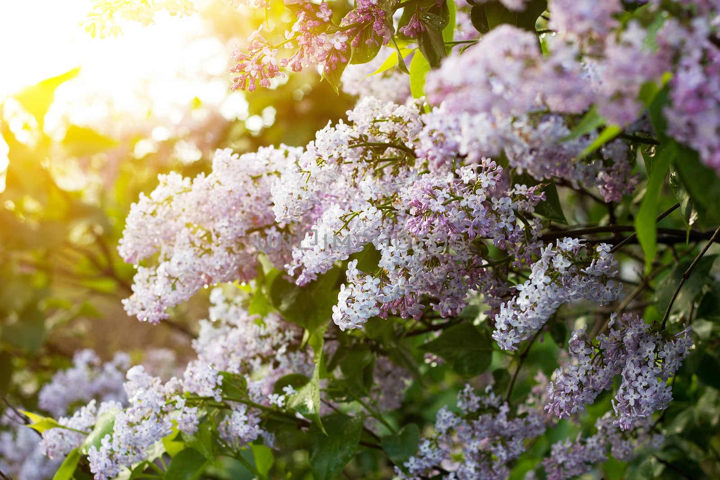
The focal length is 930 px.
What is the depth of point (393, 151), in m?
0.659
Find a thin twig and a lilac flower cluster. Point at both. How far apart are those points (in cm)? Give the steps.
Thin twig: pixel (520, 364), depth ≈ 78.4 cm
Lilac flower cluster: pixel (200, 230), depth ≈ 72.7 cm
Offset across the image ≈ 28.4 cm
Depth offset = 78.4 - 72.7 = 5.7 cm
Total distance = √(offset across the image² + depth offset²) = √(28.4² + 5.7²) = 29.0 cm
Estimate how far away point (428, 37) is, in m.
0.600
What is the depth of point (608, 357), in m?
0.595
